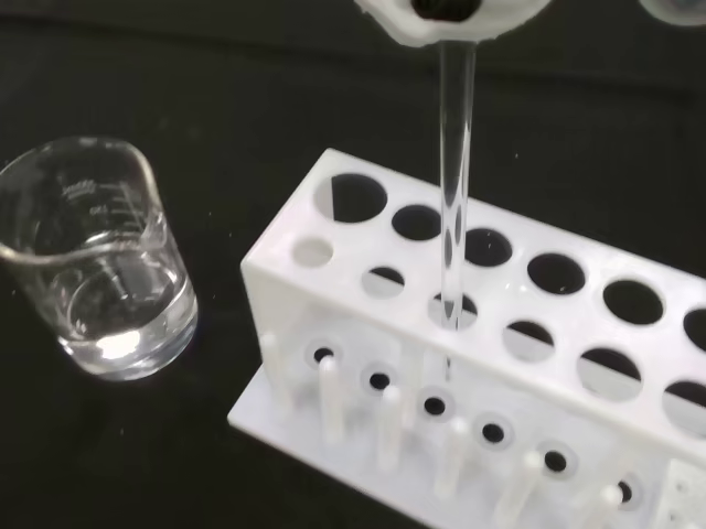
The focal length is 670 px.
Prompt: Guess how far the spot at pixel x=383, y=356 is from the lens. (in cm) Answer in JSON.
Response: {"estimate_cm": 33}

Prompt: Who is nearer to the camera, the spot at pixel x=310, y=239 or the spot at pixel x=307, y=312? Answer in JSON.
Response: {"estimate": "spot at pixel x=310, y=239"}

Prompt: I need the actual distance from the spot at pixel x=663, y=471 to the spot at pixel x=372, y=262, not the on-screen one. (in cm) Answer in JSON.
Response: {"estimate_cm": 16}

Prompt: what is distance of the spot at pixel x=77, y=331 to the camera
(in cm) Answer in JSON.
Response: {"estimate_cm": 30}

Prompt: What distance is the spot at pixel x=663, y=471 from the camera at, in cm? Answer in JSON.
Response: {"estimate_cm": 29}

